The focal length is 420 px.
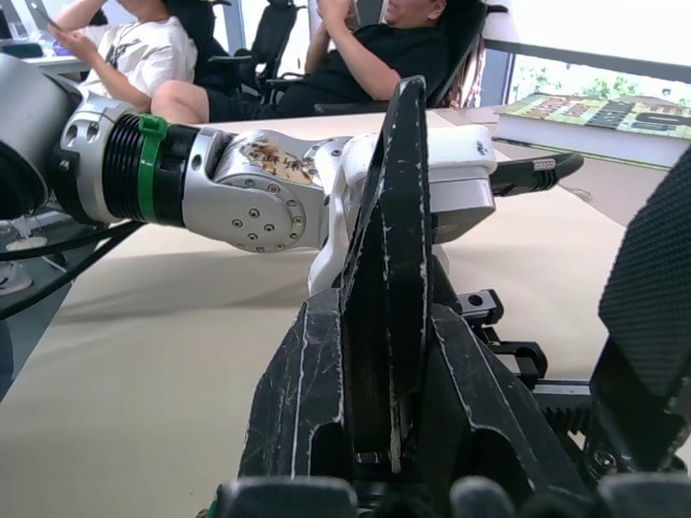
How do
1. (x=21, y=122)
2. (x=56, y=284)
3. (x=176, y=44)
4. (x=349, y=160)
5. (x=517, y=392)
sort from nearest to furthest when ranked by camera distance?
(x=517, y=392) → (x=349, y=160) → (x=21, y=122) → (x=56, y=284) → (x=176, y=44)

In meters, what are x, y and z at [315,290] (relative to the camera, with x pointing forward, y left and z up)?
(0.180, 0.013, -0.013)

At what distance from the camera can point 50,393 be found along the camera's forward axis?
0.19 m

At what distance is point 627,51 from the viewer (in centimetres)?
87.0

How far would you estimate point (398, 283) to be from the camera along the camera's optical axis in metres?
0.07

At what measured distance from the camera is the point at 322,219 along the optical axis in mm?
225

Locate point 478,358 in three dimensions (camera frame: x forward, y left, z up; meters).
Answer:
(0.069, -0.022, -0.016)

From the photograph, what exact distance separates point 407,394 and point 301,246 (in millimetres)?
172

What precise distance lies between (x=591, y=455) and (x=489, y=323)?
0.08m

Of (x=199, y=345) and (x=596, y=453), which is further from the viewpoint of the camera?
(x=199, y=345)

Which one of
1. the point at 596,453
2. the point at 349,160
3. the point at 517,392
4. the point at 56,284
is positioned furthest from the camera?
the point at 56,284

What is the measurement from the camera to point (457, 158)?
0.402 feet

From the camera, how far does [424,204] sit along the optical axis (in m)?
0.07

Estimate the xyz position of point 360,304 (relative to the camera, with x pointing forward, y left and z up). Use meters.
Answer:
(0.073, -0.002, -0.008)

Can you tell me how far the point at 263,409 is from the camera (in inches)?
2.43

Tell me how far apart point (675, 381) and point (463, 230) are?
7.5 centimetres

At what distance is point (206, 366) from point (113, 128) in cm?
12.6

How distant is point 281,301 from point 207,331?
45 millimetres

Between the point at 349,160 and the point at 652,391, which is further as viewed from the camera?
the point at 349,160

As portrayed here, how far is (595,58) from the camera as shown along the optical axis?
3.078ft

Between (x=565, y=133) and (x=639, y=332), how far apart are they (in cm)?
45.7

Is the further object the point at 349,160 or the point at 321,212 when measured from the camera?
the point at 321,212

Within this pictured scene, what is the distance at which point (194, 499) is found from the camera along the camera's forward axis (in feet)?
0.49
